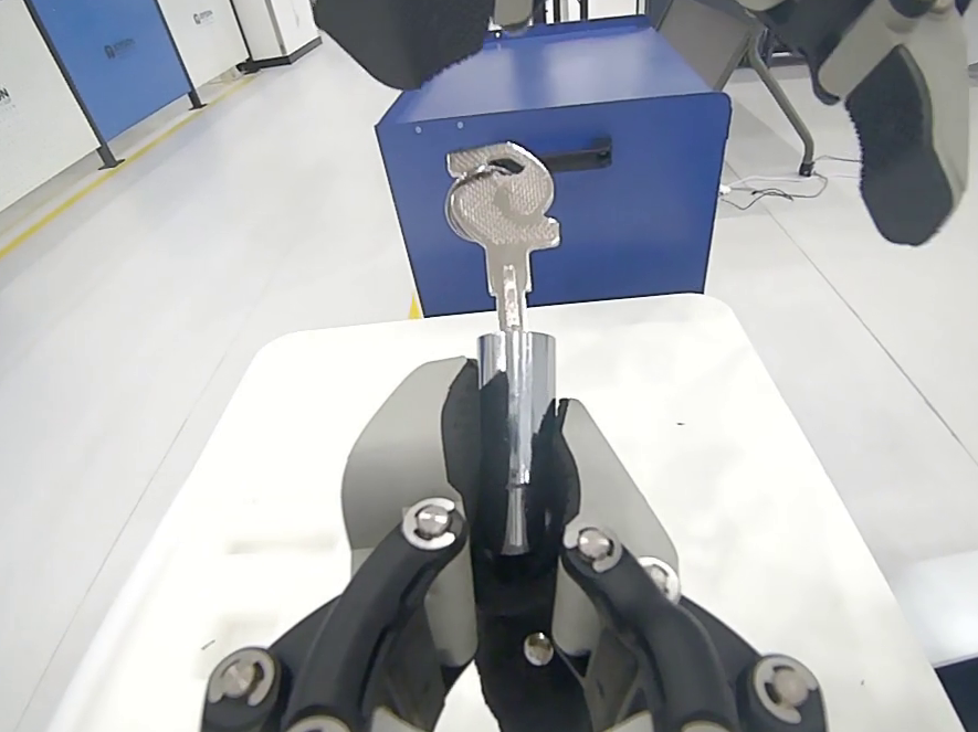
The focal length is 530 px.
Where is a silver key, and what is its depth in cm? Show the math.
Pixel: (503, 192)
Opposite edges: (471, 241), (559, 229)
Size in the image = √((559 − 471)² + (241 − 229)²) = 89 px
Physical size ≈ 2.3 cm
Distance from the camera = focal length × physical size ÷ size in the image = 530 × 2.3 ÷ 89 = 13.7 cm
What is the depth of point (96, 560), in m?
1.189
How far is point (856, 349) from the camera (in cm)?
147.9
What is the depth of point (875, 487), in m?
1.147
